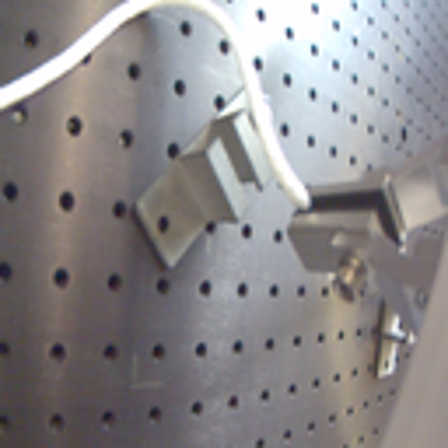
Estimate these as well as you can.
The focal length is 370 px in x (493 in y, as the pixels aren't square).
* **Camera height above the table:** 156 mm.
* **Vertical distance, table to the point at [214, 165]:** 28 mm.
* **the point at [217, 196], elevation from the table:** 22 mm.
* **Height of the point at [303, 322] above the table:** 0 mm.
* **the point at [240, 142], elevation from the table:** 27 mm.
